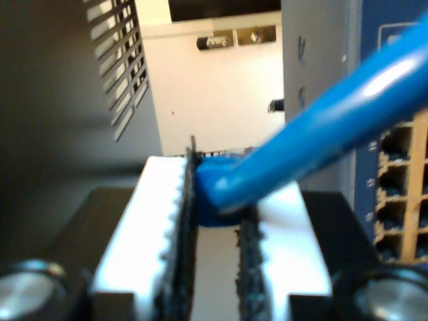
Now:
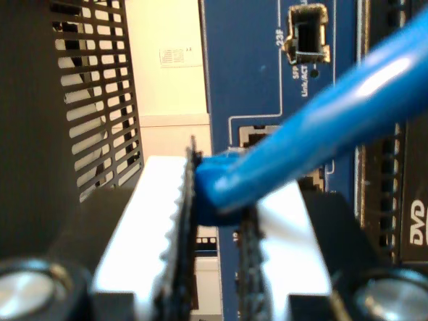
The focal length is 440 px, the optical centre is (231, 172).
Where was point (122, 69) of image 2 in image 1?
out of view
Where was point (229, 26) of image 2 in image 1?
out of view
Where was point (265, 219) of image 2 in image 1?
moved
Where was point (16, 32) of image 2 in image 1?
out of view
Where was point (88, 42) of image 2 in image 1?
out of view
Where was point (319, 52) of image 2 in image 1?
out of view
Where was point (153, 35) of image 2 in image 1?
out of view
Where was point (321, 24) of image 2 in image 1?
out of view
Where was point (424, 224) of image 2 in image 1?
out of view
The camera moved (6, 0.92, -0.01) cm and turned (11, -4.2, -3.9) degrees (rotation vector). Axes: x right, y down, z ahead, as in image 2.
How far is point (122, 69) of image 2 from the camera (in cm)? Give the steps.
Same point in image 1: out of view, so can't triangulate
Estimated depth ~ 52.2 cm
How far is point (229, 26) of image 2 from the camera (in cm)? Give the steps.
Same point in image 1: out of view, so can't triangulate
Estimated depth ~ 13.5 cm
